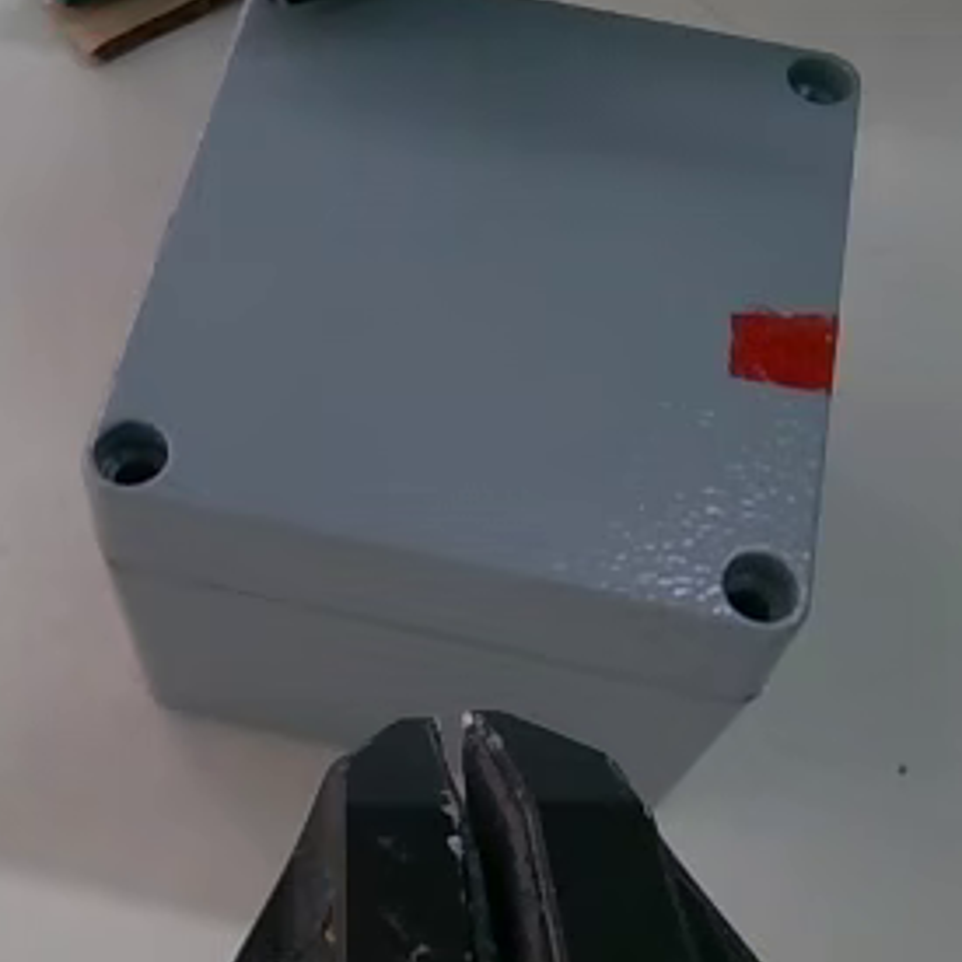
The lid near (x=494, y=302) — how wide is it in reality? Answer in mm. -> ~70 mm
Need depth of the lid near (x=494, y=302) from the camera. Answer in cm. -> ~14.1 cm
